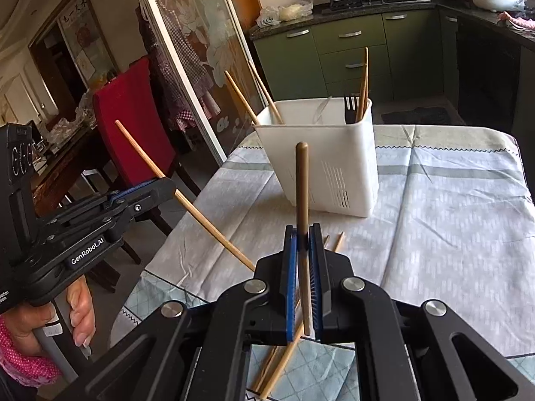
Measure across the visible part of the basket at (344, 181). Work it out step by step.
Physical size: about 16.1 cm
Edges: (313, 98), (320, 210)
Size in the image = sqrt((320 - 313)^2 + (210 - 98)^2) = 112 px
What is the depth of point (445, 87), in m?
1.636
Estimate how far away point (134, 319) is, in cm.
31.2
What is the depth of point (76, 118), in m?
1.439
